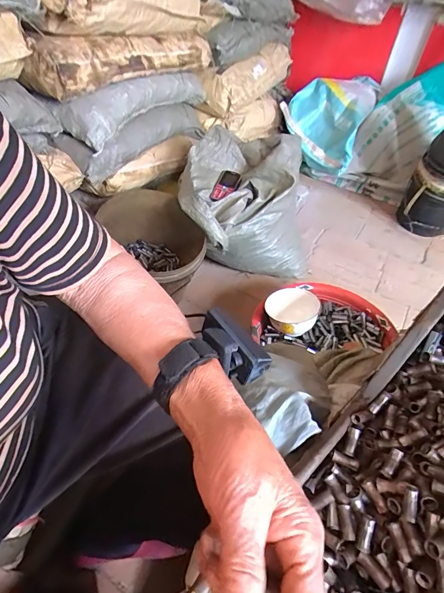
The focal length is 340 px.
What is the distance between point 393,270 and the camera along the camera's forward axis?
1213 mm

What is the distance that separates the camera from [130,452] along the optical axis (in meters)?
0.39

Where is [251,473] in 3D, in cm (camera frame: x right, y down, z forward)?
(1.7, 10.3, 20.0)

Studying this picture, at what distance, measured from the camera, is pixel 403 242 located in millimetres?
1318

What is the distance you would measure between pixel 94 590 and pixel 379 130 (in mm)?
1601

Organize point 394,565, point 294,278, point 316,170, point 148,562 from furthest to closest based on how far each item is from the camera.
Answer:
point 316,170, point 294,278, point 148,562, point 394,565

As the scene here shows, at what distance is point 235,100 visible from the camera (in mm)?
1119

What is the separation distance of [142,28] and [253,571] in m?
1.01

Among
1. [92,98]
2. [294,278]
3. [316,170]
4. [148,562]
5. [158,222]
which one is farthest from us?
[316,170]

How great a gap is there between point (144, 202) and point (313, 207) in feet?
2.63

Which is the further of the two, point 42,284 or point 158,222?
point 158,222

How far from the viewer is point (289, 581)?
6.97 inches

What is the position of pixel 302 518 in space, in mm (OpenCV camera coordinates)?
(45, 124, 193)

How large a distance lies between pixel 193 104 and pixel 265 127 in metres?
0.33

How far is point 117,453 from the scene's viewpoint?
38.6 cm

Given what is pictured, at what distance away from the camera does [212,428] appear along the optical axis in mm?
234

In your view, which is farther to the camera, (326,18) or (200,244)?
(326,18)

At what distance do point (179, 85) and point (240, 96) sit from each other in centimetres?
23.3

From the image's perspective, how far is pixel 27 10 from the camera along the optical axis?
608 mm

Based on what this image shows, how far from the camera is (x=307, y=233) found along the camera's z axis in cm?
122.0

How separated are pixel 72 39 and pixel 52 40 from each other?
1.77 inches

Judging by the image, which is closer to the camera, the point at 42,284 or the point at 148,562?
the point at 42,284

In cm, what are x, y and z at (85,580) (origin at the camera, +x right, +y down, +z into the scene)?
(-23.5, 48.8, 59.1)
